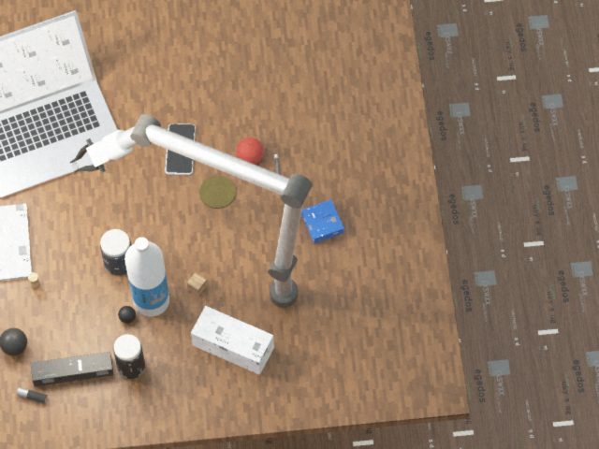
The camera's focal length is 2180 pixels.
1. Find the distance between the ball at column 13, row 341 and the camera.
~16.9 ft
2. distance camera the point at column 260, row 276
~17.4 ft
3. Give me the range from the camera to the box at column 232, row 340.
~16.8 ft
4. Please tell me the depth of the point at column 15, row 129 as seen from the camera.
~17.9 ft
